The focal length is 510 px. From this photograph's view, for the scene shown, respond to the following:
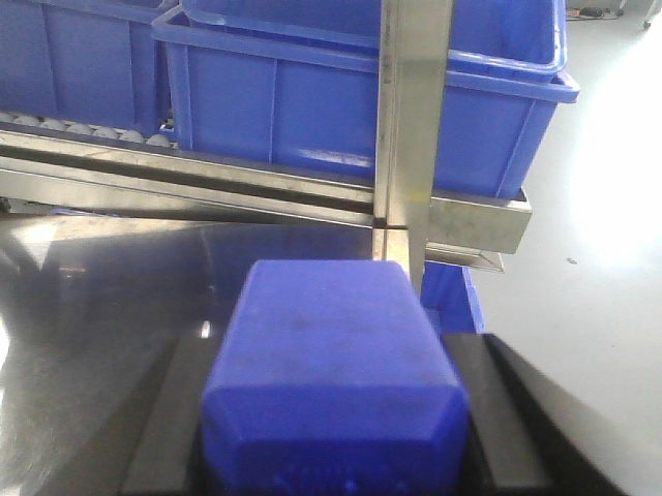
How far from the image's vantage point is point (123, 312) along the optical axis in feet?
1.578

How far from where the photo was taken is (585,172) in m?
2.254

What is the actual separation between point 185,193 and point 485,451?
1.921 ft

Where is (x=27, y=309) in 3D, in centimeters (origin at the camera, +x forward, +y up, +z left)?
(48.2, -7.4, 28.4)

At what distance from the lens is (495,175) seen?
24.84 inches

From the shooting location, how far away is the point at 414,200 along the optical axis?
1.904 ft

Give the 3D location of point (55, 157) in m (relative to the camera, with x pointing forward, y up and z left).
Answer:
(0.634, 0.090, 0.339)

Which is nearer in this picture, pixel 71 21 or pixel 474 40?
pixel 71 21

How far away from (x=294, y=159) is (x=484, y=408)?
22.82 inches

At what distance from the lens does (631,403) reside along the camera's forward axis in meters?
1.276

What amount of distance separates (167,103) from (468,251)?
45.6 cm

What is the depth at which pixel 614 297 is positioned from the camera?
1.599 metres

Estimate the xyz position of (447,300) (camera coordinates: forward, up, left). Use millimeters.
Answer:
(1243, -170, -282)

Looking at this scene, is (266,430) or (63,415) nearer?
(266,430)

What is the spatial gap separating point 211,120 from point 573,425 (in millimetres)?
605

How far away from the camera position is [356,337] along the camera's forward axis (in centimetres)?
9.0

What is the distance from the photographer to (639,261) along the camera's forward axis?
174.3cm

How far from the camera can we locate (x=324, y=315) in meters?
0.097

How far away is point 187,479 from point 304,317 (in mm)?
35

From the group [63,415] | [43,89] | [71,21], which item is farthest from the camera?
[43,89]

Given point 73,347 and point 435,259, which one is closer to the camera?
point 73,347

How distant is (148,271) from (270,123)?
227mm

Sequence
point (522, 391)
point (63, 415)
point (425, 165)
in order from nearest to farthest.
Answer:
point (522, 391), point (63, 415), point (425, 165)
